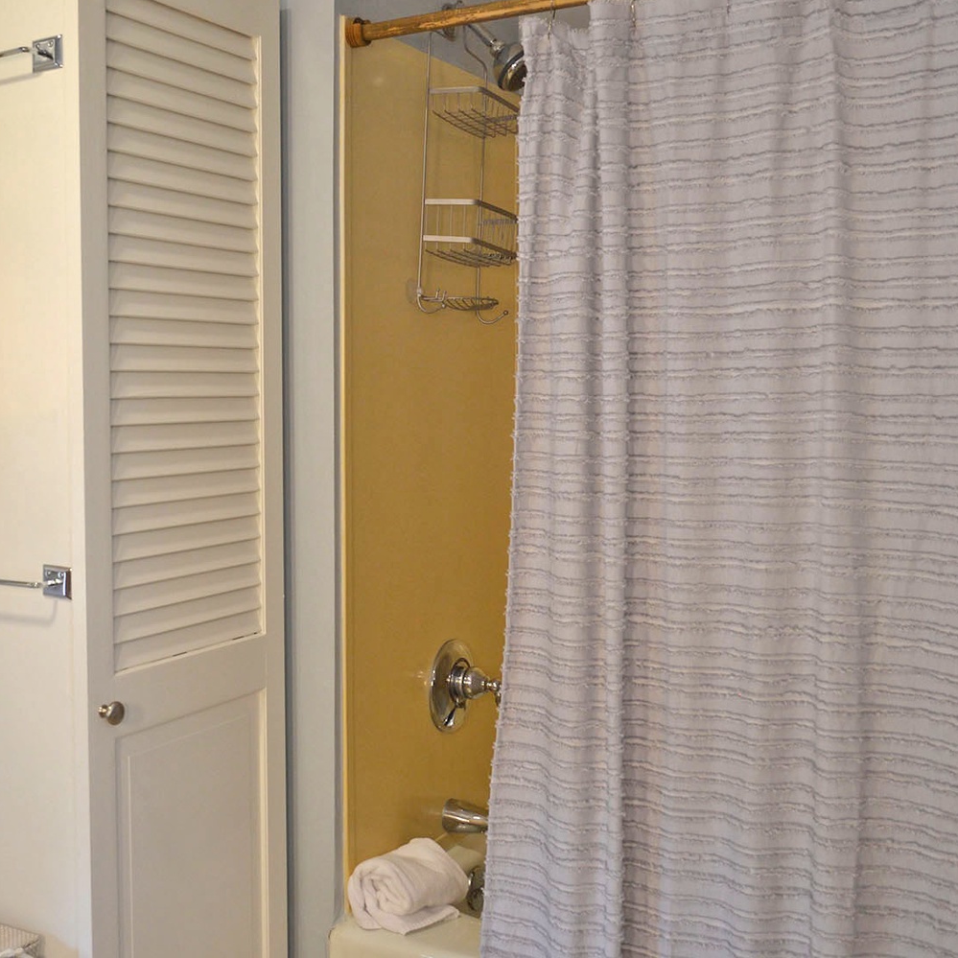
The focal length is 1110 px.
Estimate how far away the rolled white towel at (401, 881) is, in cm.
192.8
